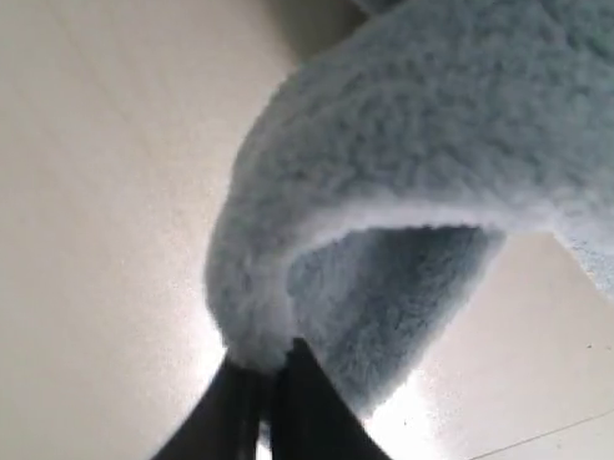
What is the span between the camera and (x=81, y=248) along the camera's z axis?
0.155m

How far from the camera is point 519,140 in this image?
0.086 meters

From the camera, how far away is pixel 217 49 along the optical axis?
0.125 m

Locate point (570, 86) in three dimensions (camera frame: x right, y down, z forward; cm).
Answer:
(3.6, -1.9, 8.6)

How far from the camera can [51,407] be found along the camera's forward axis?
0.205m

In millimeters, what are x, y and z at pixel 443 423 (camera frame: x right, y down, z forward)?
(70, 99, 322)

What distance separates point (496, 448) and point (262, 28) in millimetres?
327

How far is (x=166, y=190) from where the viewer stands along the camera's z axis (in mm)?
149

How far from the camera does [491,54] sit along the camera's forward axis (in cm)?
8.7

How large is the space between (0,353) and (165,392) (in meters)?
0.062

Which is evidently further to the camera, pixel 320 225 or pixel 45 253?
pixel 45 253

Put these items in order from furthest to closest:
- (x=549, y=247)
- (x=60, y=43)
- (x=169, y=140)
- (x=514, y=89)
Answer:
(x=549, y=247) > (x=169, y=140) > (x=60, y=43) > (x=514, y=89)

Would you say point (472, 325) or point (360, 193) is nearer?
point (360, 193)

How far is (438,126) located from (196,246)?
0.096 metres

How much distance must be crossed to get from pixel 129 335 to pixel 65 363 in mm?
22

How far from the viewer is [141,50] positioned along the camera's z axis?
121 mm

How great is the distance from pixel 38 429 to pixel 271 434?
14.5cm

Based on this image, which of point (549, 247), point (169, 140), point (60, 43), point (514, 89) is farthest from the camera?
point (549, 247)

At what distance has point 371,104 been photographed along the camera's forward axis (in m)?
0.089

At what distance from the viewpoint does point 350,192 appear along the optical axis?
0.293ft

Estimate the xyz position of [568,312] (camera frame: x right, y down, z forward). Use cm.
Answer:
(10.9, 3.4, 26.7)

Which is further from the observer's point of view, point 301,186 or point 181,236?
point 181,236
